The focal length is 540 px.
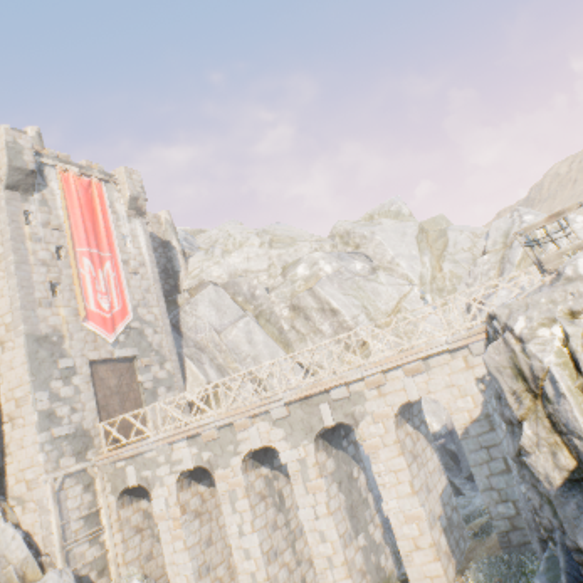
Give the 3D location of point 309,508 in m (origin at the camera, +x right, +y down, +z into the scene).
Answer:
(0.64, 7.00, 19.33)

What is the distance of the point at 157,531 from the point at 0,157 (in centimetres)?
1744

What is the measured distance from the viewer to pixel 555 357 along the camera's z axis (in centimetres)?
777

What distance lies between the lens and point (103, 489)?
2322 cm

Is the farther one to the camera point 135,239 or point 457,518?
point 135,239

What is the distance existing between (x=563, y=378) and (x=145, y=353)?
23.3 meters

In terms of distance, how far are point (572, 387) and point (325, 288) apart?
1178 inches

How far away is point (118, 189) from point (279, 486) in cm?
1786

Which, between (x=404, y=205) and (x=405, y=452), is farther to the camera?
(x=404, y=205)

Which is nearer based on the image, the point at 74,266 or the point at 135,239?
the point at 74,266

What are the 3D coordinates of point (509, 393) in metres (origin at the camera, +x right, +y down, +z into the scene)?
(3.53, 1.58, 8.98)

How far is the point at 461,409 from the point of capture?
17209 mm

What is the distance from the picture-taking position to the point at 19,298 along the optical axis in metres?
22.5

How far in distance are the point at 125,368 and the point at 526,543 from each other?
18204 millimetres

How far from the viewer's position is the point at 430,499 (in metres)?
18.8

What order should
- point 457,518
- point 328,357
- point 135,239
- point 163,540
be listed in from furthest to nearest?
point 328,357
point 135,239
point 163,540
point 457,518

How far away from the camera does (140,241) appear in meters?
30.4

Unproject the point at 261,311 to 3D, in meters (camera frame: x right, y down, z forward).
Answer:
(-2.06, 1.13, 37.72)

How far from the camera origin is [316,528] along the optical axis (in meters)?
19.3

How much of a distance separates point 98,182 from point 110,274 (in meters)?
5.34

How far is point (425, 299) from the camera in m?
36.6

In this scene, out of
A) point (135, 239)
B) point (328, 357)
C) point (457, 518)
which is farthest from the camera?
point (328, 357)

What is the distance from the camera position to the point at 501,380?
9.10 m
